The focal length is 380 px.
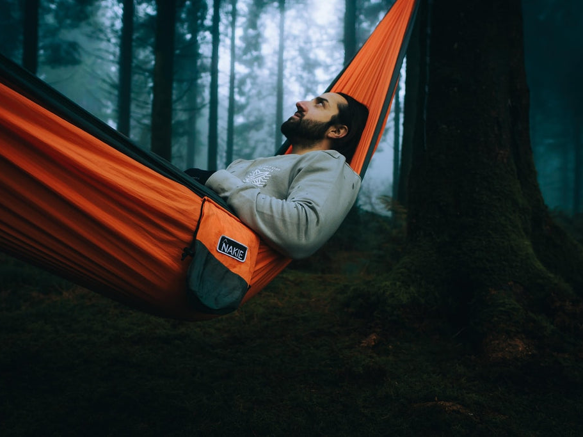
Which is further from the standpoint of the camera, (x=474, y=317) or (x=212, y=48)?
(x=212, y=48)

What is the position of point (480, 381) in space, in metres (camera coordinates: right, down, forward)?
(0.83, 0.71, 1.68)

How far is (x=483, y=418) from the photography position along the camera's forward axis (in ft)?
4.61

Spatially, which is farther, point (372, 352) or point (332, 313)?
point (332, 313)

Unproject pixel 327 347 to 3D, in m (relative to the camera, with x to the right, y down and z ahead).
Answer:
(0.20, 0.71, 2.11)

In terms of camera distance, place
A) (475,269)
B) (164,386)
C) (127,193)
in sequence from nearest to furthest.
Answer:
(127,193), (164,386), (475,269)

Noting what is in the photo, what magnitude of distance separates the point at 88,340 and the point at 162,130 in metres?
4.41

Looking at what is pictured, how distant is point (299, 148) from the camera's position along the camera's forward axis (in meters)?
1.92

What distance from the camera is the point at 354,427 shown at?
1394mm

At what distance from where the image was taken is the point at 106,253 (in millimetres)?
1107

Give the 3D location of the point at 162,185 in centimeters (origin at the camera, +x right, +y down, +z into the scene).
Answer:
(-39, -10, 116)

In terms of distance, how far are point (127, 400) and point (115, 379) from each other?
8.9 inches

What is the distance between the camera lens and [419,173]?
97.3 inches

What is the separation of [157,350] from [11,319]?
116 centimetres

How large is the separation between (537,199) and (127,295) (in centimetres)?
241

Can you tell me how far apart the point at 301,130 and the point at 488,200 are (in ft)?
3.87

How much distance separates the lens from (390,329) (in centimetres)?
217

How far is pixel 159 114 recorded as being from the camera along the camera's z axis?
596 cm

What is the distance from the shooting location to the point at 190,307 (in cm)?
121

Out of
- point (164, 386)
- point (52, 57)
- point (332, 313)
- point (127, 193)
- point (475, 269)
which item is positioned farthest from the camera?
point (52, 57)

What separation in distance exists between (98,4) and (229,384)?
14.1 metres

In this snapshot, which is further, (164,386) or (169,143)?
(169,143)

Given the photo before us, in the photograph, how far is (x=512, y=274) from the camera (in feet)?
6.65
